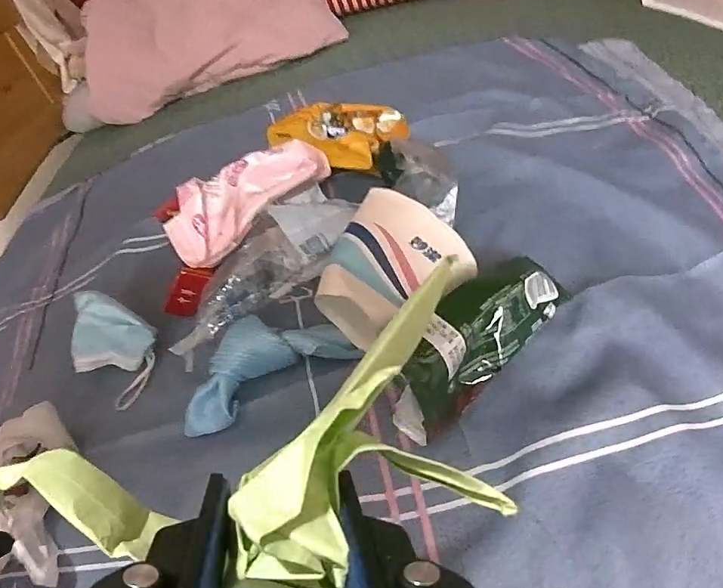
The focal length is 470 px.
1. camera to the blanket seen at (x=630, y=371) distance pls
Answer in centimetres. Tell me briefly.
Somewhere near 23.3 cm.
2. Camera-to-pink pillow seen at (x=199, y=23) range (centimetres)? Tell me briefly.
About 72.8 cm.
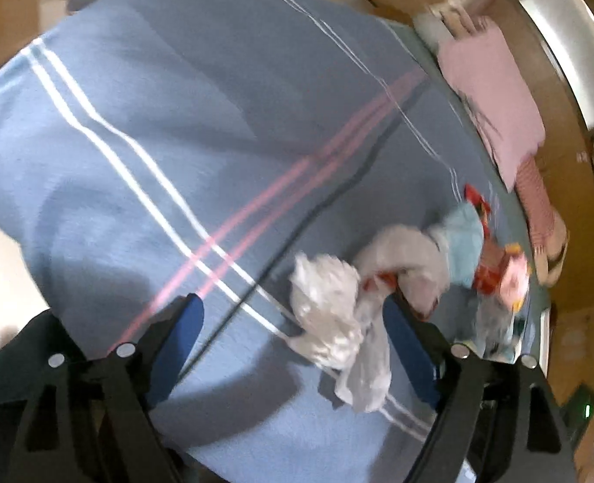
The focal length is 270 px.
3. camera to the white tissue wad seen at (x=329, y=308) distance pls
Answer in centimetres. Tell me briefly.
Somewhere near 14.1 cm.
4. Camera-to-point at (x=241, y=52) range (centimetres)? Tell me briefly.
About 18.2 cm.
